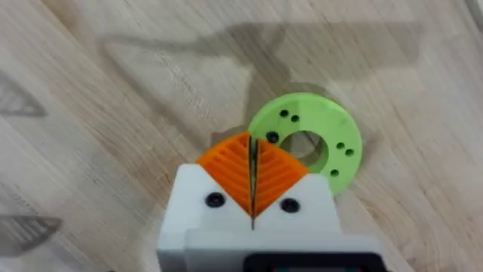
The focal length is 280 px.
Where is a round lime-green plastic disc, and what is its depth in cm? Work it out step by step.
Pixel: (299, 112)
Edges: (269, 102), (358, 166)
Size in pixels = √((358 - 269)² + (166 - 102)²) = 110 px
Physical size ≈ 8.7 cm
Depth = focal length · physical size / size in pixels = 280 · 8.7 / 110 = 22.1 cm
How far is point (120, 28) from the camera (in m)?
0.204
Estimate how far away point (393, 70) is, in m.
0.211
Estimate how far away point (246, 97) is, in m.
0.217
